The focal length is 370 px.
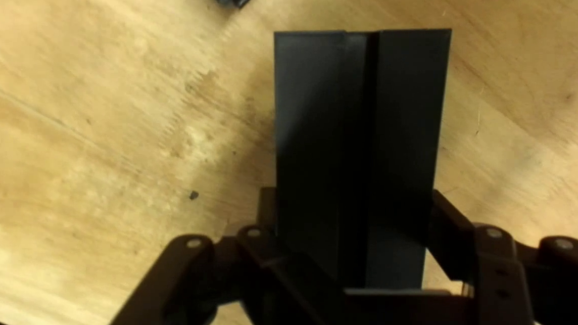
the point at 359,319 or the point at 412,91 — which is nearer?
the point at 359,319

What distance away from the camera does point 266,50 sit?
21.6 cm

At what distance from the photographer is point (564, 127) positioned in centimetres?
25.0

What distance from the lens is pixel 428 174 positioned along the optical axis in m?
0.144

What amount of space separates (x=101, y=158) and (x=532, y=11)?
0.905 feet

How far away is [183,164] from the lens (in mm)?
230

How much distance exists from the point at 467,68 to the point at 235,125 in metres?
0.148

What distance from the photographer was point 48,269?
0.239m

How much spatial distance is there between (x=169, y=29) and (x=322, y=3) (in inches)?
3.48

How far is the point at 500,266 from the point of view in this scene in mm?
99

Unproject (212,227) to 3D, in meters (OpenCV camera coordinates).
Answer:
(-0.051, 0.043, 0.244)

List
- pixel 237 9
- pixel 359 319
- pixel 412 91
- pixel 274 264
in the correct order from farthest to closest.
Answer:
pixel 237 9 → pixel 412 91 → pixel 274 264 → pixel 359 319

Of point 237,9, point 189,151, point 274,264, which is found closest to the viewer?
point 274,264

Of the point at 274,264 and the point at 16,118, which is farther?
the point at 16,118

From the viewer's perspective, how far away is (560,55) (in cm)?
23.6

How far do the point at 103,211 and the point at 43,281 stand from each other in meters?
0.065

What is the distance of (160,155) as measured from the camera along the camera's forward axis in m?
0.227

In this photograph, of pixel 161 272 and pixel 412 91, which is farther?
pixel 412 91

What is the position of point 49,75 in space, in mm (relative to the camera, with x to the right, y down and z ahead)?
(-135, -49, 206)

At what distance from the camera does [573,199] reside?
26.7 cm

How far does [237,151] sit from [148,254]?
0.302ft

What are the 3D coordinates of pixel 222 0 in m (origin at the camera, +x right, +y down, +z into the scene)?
(-0.031, -0.076, 0.172)

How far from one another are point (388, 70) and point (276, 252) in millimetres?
73
